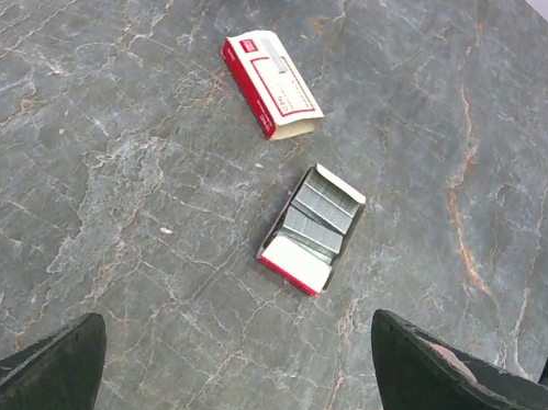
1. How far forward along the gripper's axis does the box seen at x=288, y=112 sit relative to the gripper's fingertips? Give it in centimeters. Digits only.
16.5
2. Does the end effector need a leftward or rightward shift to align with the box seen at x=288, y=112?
right
